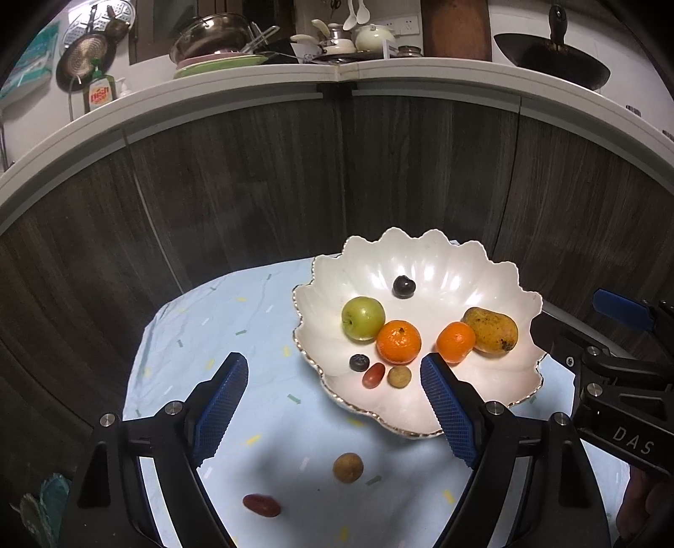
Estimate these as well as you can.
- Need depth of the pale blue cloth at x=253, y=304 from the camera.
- Roughly 35.8 centimetres.
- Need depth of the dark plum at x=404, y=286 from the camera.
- Roughly 32.9 centimetres.
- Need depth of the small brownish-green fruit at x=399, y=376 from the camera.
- Roughly 23.6 centimetres.
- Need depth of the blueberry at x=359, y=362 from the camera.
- Roughly 25.7 centimetres.
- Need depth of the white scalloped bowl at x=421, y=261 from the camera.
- Roughly 35.3 centimetres.
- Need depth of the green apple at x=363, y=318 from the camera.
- Roughly 26.8 centimetres.
